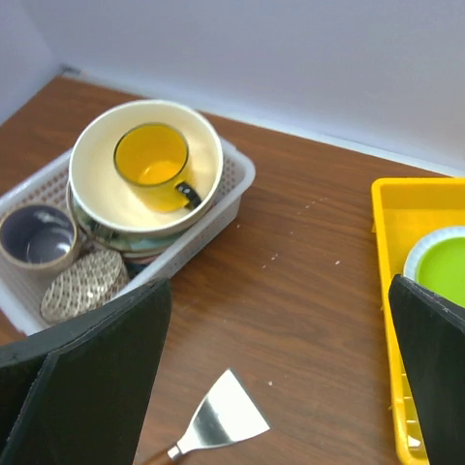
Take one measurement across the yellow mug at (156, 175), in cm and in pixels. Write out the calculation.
Actual span ~ 11.2 cm
Endpoints: (143, 124), (165, 211)
Span in the image = sqrt((165 - 143)**2 + (211 - 124)**2) = 90 px
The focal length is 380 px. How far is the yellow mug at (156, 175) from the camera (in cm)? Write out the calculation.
Depth = focal length * actual span / span in the image = 380 * 11.2 / 90 = 47.3 cm
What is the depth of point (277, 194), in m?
0.637
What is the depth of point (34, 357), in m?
0.070
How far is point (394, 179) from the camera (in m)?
0.561
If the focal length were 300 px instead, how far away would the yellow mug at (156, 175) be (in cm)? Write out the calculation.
Depth = focal length * actual span / span in the image = 300 * 11.2 / 90 = 37.3 cm
